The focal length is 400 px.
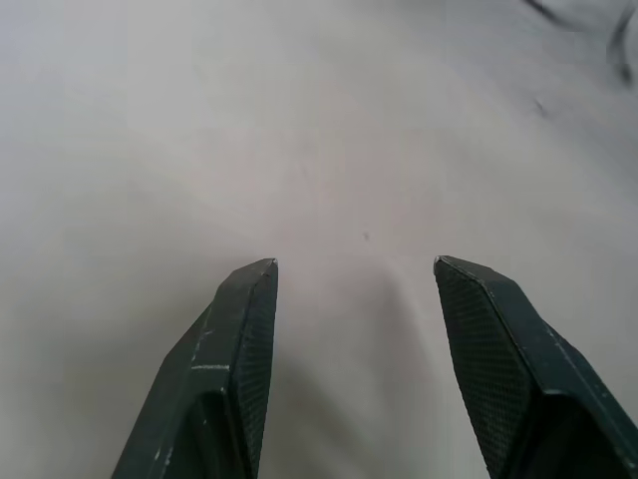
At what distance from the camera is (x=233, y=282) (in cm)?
7.8

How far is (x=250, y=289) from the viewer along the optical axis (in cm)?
7.6

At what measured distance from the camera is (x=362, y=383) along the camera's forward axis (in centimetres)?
10.1

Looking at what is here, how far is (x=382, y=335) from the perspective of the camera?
108mm

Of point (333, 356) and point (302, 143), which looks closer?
point (333, 356)

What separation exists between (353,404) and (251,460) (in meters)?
0.038

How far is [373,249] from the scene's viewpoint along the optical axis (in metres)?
0.121

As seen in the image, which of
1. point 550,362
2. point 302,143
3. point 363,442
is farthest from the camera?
point 302,143

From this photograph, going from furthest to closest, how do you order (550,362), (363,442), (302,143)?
(302,143)
(363,442)
(550,362)

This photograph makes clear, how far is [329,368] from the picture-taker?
0.331ft

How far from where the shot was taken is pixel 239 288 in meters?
0.076

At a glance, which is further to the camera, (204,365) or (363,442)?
(363,442)

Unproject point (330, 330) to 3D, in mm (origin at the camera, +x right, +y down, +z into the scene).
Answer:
(3, 24, 105)

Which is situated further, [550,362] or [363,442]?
[363,442]

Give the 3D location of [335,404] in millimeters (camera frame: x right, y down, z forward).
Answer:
(4, 41, 98)

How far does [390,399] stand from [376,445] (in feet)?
0.037

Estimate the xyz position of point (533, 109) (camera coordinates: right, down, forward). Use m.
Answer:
(0.104, -0.064, 0.189)

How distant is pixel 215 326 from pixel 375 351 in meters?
0.052

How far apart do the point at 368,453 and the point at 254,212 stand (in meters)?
0.073

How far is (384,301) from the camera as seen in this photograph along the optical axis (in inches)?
4.44

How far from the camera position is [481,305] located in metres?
0.074

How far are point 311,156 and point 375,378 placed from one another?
0.077 metres
